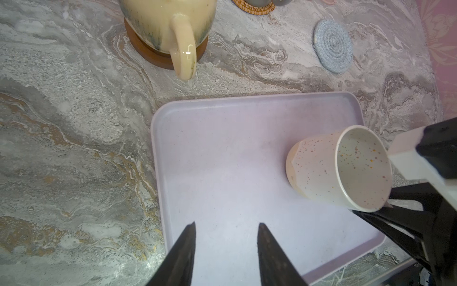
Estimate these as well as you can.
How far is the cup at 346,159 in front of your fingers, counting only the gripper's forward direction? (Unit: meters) Approx. 0.134 m.
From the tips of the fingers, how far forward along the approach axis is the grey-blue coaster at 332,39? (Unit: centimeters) Something like 32.0 cm.
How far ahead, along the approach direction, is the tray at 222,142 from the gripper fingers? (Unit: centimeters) Around 14.3 cm to go.
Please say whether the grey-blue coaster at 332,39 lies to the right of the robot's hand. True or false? true
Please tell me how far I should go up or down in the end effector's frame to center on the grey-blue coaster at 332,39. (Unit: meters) Move 0.113 m up.
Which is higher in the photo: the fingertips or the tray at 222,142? In the photo, the tray at 222,142 appears higher than the fingertips.
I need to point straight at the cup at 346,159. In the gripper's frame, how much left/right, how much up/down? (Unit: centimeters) Go 17.4 cm to the right and 4.0 cm down.
